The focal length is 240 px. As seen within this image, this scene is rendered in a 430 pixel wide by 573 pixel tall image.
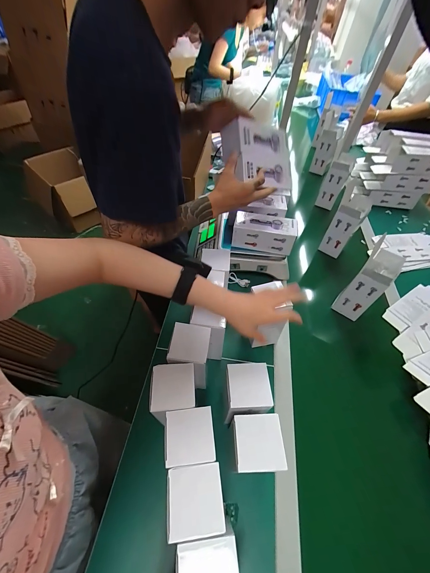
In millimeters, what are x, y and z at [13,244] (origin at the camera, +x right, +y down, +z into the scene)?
(-181, -38, 215)

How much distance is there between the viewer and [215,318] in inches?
19.68

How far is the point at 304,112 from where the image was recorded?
70.89 inches

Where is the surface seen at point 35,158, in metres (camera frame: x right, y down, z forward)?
(-1.247, -0.888, 1.665)

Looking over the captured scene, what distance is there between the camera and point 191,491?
1.044 ft

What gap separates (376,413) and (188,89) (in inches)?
85.17

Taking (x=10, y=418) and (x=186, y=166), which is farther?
(x=186, y=166)

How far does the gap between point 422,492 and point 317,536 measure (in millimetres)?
246

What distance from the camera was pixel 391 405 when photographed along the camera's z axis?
614 mm

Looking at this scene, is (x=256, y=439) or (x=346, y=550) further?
(x=346, y=550)

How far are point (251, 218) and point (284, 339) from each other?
334mm

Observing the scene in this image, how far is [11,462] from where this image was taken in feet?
0.578

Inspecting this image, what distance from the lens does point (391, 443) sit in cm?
58.7

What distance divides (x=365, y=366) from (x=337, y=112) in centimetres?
127.2

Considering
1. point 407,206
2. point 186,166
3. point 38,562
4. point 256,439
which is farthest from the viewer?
point 407,206

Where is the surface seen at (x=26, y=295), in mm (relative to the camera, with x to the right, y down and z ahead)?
(-178, 8, 227)

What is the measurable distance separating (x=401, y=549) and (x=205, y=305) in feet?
2.058

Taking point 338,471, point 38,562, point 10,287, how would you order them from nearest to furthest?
point 10,287, point 38,562, point 338,471

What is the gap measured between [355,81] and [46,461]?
249.9 centimetres

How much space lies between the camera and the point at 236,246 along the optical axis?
66.6cm

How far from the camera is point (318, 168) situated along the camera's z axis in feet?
3.811

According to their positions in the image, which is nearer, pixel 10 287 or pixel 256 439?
pixel 10 287

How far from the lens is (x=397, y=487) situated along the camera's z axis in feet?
1.770
